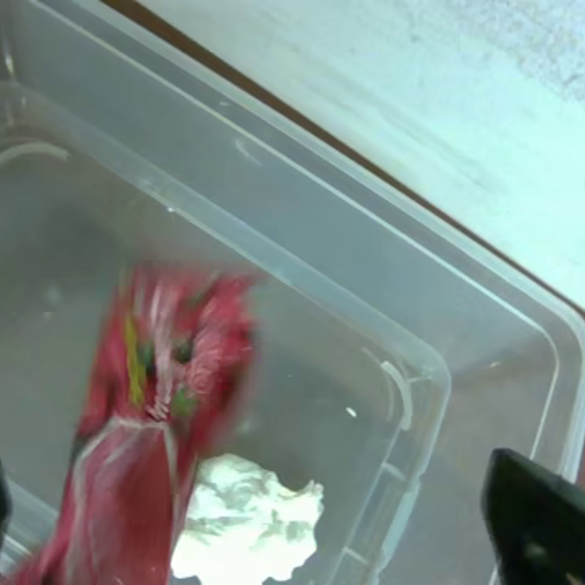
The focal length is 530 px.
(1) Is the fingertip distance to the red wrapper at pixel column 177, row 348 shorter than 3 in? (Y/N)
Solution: N
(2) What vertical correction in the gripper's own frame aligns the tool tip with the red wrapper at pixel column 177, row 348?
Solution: down by 2.6 in
